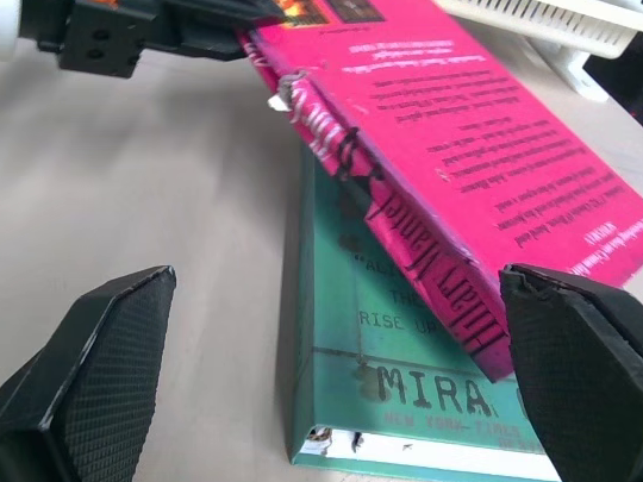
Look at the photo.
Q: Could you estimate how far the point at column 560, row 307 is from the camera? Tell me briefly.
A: 8.0 cm, roughly.
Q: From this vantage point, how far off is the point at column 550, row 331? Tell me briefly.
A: Maybe 8.3 cm.
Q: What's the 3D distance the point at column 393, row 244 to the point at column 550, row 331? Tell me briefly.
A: Best guess: 10.3 cm.
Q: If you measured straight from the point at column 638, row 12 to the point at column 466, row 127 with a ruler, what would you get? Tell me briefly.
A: Just about 43.4 cm.
